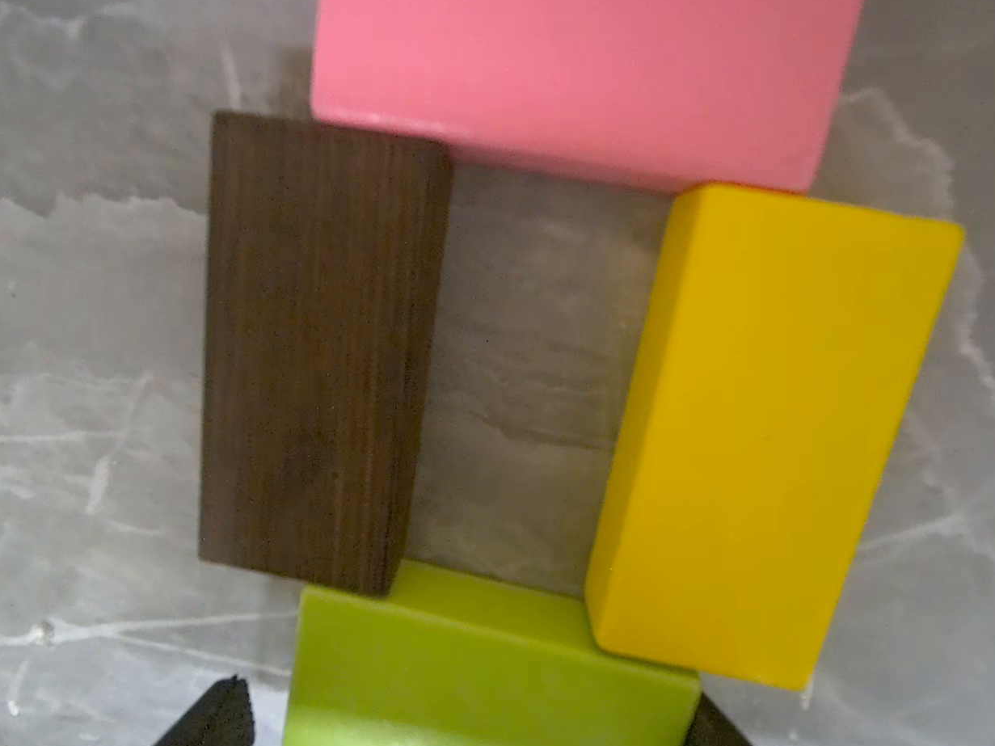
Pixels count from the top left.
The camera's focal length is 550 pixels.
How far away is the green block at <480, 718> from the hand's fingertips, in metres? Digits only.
0.021
